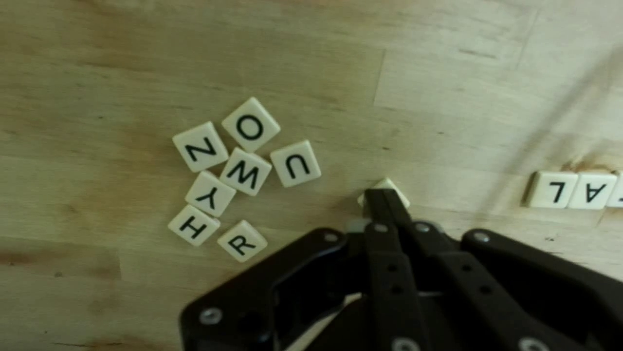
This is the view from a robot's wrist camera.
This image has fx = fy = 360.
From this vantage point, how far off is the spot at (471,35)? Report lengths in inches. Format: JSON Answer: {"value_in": 5.6}
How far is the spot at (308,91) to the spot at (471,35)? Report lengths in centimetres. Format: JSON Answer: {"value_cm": 6.9}
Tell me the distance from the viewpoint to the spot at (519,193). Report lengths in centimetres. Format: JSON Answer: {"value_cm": 17.6}
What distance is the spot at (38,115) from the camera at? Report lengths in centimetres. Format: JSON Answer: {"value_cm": 15.3}
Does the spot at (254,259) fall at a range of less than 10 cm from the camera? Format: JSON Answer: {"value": false}
